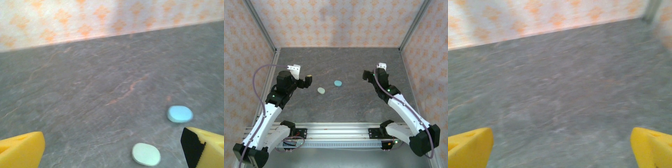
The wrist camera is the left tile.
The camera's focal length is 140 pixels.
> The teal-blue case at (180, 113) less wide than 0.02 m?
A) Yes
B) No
B) No
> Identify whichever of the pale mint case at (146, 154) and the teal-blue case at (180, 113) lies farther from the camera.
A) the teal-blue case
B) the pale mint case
A) the teal-blue case
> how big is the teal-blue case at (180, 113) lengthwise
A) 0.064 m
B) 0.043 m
A) 0.064 m
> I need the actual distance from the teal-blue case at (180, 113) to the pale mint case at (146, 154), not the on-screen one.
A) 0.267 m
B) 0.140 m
B) 0.140 m
